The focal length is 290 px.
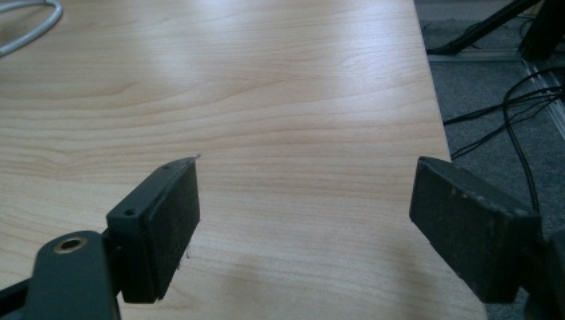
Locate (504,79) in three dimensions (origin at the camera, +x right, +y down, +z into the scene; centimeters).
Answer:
(87.0, -31.4, 112.5)

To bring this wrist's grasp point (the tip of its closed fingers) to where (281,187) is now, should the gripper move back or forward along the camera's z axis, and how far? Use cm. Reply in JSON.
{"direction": "forward", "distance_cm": 2.7}

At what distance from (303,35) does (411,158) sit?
0.429 feet

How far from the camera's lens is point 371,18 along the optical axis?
0.221m

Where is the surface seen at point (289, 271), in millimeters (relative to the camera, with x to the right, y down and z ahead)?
(3, 44, 115)

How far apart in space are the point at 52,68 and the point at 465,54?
1457 mm

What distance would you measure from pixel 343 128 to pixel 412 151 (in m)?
0.036

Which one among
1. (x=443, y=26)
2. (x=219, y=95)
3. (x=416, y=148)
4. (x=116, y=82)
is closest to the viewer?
(x=416, y=148)

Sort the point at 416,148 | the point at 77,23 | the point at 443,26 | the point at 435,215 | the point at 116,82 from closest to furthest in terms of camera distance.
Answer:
1. the point at 435,215
2. the point at 416,148
3. the point at 116,82
4. the point at 77,23
5. the point at 443,26

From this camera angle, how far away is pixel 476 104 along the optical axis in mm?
1072

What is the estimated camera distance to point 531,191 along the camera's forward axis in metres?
0.843

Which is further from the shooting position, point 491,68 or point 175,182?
point 491,68

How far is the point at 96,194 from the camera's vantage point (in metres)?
0.153

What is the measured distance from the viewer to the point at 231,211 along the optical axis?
0.443 feet

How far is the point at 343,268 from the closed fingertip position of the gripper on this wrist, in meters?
0.039

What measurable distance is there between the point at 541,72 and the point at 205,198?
145.3 centimetres

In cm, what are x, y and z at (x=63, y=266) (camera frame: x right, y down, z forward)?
(-4.2, 2.1, 5.6)

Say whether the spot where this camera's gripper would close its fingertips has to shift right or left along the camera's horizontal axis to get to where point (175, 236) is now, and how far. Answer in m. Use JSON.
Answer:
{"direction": "left", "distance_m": 0.038}

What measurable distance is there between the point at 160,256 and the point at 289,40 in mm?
188

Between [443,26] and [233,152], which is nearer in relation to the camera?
[233,152]

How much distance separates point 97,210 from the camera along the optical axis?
0.146 metres

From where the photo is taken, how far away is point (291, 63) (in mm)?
199

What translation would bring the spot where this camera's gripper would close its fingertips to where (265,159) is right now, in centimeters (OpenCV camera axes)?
(-1.7, -0.7, 3.8)

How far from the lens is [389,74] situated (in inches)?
7.01

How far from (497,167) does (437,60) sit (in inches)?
22.64

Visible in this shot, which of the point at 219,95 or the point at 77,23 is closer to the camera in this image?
the point at 219,95

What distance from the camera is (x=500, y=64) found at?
1.178 m
